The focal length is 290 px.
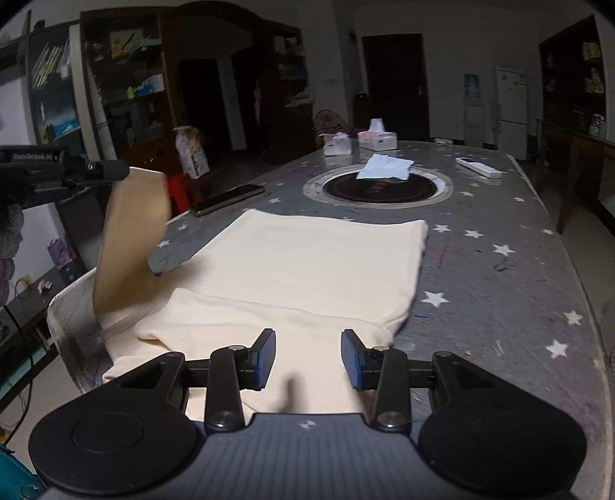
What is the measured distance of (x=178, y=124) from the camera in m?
2.158

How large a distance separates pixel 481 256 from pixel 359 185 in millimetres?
336

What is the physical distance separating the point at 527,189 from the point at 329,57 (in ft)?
13.778

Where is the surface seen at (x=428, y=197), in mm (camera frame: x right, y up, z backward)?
(217, 123, -471)

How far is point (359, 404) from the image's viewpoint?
0.165 m

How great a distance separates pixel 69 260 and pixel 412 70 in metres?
5.137

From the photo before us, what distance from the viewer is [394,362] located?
86 mm

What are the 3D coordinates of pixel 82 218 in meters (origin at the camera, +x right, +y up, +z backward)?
(-1.510, 0.319, -1.460)

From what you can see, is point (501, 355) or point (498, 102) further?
point (498, 102)

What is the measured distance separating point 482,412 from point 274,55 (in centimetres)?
419.7

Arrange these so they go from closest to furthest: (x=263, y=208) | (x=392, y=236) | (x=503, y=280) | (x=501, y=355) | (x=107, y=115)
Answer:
1. (x=501, y=355)
2. (x=503, y=280)
3. (x=392, y=236)
4. (x=263, y=208)
5. (x=107, y=115)

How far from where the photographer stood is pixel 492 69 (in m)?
2.955

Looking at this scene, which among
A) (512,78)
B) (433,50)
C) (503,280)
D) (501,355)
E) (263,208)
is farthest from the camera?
(433,50)

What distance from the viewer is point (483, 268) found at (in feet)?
0.907

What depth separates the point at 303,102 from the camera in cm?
380.5

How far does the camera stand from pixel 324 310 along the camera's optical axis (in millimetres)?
251

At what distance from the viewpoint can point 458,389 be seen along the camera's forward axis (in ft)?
0.199

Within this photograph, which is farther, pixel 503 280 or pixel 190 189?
pixel 190 189

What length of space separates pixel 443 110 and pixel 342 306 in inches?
194.43

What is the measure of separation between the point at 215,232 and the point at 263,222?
87 mm

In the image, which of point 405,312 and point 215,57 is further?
point 215,57

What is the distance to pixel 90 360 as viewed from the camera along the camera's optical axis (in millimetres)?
226

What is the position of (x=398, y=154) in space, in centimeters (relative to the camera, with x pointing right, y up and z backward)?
(28.0, 34.5, -80.1)
